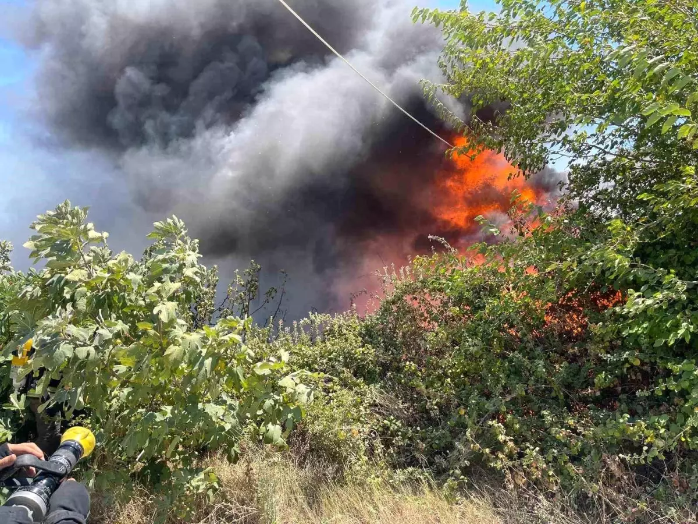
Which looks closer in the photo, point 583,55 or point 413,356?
point 583,55

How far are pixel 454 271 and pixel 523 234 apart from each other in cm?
74

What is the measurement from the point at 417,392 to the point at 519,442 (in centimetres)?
112

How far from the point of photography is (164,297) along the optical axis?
8.39 ft

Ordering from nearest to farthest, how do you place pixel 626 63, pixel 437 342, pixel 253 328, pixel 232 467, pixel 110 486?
pixel 626 63
pixel 110 486
pixel 232 467
pixel 437 342
pixel 253 328

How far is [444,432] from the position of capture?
376 cm

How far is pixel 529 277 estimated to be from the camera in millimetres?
3844

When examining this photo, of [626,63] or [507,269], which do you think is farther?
[507,269]

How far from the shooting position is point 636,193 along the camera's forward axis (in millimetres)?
3879

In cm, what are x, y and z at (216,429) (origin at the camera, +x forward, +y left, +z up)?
(269, 78, -99)

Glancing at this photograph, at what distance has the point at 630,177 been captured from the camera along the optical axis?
3799 mm

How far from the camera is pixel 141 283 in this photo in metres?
2.71

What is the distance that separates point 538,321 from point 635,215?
1157 mm

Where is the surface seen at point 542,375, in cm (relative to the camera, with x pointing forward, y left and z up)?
(361, -153, -90)

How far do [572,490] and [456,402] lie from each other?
1.12 meters

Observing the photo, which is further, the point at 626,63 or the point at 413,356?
the point at 413,356

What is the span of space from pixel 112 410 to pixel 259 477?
115 cm

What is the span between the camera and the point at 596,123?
3678 mm

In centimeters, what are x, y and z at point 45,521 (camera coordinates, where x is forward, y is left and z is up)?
(170, 113, -97)

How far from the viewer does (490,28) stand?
14.2 ft

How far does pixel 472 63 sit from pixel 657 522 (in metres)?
4.39

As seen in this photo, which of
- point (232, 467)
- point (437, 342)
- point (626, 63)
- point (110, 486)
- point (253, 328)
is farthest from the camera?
point (253, 328)

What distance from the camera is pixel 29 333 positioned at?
249cm
